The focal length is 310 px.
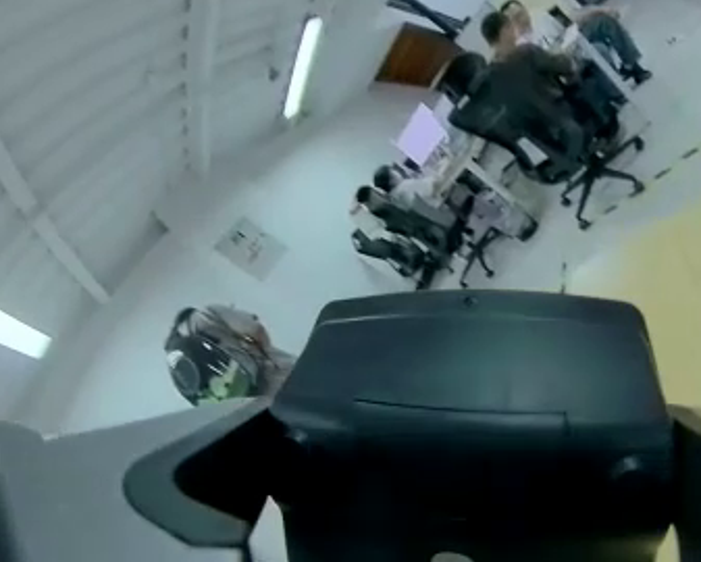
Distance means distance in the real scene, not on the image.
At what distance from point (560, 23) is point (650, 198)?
4.675 feet

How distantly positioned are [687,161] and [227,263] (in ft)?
12.247

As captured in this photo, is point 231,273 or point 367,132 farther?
point 367,132

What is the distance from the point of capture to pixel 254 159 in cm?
386.1

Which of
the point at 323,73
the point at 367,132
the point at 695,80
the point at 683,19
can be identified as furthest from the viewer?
the point at 367,132

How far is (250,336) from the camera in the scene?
5.520 feet

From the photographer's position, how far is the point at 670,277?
0.195m

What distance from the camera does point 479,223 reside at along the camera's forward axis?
9.336 feet

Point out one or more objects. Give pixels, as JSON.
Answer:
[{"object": "calculator", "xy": [469, 490]}]

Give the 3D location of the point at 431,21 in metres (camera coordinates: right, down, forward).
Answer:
(1.241, -5.136, 4.972)

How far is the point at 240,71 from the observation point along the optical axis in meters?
2.898

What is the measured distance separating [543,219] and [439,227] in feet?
2.655

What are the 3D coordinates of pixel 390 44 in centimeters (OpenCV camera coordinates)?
(41.7, -396.1, 453.5)

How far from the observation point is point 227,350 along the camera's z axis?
1.509 metres

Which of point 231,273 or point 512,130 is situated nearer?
point 512,130

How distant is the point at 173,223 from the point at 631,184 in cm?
394.7

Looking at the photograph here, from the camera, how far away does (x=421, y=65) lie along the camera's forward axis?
17.434 feet

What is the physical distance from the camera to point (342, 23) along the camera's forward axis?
10.701 feet
